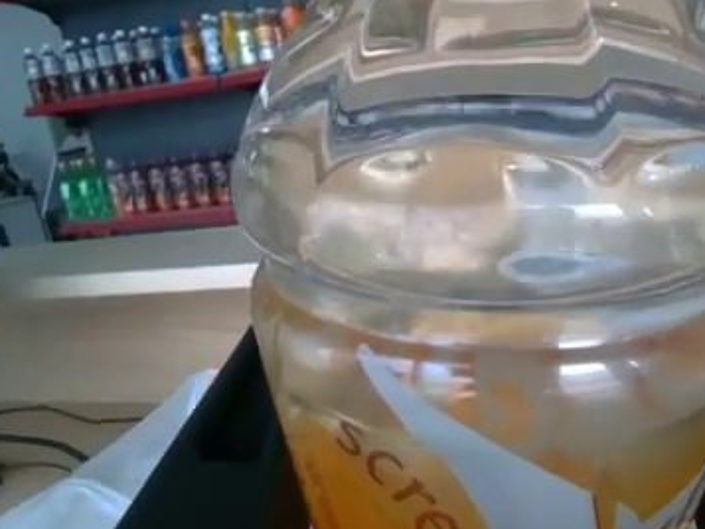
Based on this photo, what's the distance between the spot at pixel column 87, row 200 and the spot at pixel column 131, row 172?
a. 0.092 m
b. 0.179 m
b
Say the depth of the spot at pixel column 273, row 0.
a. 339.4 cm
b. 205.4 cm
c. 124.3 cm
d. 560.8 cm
b
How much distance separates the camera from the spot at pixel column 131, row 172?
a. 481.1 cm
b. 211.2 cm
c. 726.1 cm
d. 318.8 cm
b
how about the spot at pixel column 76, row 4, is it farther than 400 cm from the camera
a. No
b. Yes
a
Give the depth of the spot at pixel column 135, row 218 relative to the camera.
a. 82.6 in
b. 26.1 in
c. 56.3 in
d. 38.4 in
a
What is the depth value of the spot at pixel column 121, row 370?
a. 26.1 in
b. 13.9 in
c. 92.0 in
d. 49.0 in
a
